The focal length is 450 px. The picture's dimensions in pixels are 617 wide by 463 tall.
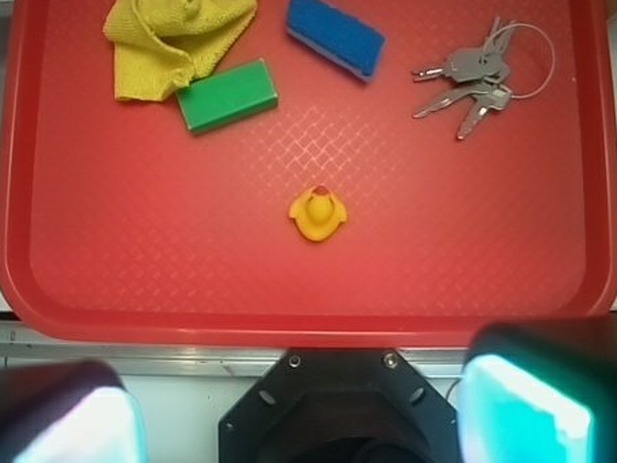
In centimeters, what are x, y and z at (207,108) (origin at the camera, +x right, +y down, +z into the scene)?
(-6.4, -7.7, 27.8)

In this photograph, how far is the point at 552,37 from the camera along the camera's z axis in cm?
30.2

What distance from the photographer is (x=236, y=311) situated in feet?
0.922

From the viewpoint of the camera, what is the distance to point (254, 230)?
0.285 m

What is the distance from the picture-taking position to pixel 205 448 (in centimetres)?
27.7

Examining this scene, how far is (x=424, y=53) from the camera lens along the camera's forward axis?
0.297 metres

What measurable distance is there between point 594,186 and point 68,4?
376mm

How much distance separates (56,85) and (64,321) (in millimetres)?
155

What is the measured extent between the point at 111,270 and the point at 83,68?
0.447 ft

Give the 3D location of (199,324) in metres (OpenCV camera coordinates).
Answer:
(-0.067, 0.057, 0.271)

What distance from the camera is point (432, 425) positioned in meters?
0.262

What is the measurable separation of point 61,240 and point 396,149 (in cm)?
22.5

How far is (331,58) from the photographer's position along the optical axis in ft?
0.947

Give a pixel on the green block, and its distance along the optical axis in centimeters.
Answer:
(227,95), 27.9 centimeters

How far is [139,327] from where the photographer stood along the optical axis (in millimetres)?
267

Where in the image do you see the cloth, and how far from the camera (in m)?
[176, 31], 0.262 m
